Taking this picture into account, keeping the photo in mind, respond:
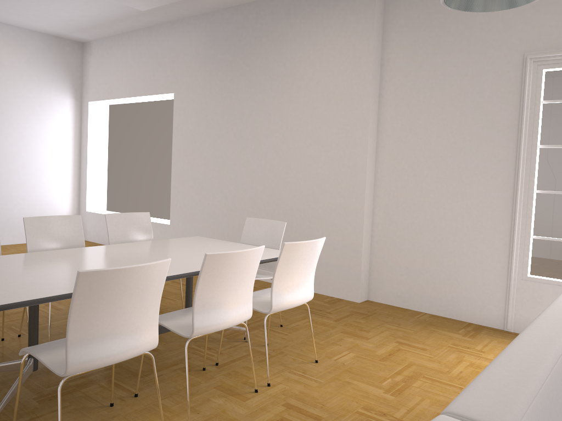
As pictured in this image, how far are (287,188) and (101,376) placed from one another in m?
3.23

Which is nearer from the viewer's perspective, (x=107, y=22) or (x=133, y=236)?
(x=133, y=236)

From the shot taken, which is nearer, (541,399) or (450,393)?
(541,399)

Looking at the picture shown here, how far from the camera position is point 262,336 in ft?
13.2

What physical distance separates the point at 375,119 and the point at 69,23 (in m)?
5.15

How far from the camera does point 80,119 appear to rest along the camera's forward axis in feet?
28.5

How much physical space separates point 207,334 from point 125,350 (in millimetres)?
598

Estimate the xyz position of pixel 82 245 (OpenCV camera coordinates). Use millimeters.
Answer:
(-1674, 384, 4095)

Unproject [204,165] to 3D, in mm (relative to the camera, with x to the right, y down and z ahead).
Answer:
(-1049, -484, 6713)

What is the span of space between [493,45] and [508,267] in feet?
6.75

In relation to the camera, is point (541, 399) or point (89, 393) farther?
point (89, 393)

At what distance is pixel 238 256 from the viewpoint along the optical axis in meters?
2.68

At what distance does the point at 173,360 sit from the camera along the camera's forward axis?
345 centimetres

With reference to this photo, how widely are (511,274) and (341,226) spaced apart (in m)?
1.75

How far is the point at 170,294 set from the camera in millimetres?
5259

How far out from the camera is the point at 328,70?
5438mm

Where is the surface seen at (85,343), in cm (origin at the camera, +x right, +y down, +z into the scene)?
(-85, 62, 210)

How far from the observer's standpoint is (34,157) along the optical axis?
319 inches

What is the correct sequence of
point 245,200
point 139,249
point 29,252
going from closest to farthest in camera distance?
point 29,252 < point 139,249 < point 245,200

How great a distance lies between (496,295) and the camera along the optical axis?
4543 mm

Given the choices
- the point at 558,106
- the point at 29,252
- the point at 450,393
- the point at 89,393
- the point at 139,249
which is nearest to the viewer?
the point at 89,393

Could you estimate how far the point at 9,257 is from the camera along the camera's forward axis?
3.23m

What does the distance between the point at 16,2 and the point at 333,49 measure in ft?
14.6
